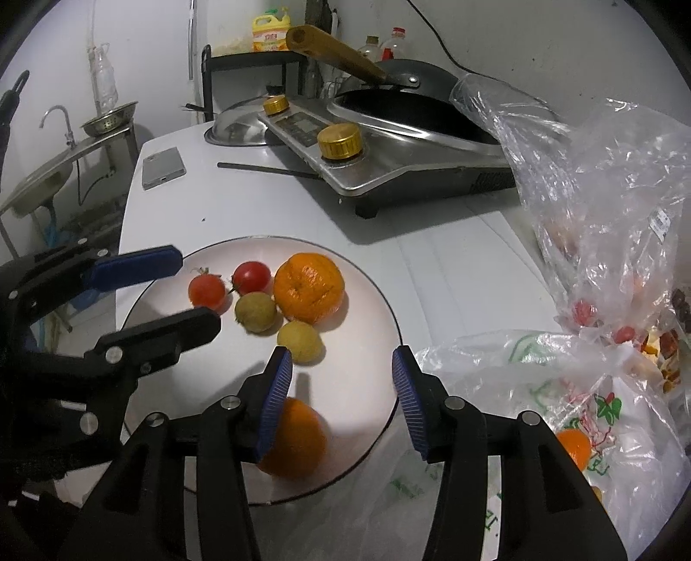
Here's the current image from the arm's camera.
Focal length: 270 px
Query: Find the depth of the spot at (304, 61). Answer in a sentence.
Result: The camera is 73.8 cm from the spot at (304, 61).
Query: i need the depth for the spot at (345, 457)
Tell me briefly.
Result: Roughly 10.3 cm.
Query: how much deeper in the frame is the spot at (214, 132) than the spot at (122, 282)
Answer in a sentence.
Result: It's 36.3 cm deeper.
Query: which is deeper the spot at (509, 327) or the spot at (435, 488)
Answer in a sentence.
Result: That would be the spot at (509, 327).
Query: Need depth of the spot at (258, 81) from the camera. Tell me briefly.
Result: Estimated at 87.3 cm.
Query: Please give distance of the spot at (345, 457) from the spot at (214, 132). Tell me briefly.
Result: Around 61.6 cm.
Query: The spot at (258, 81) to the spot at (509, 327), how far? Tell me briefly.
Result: Somewhere around 124.2 cm.
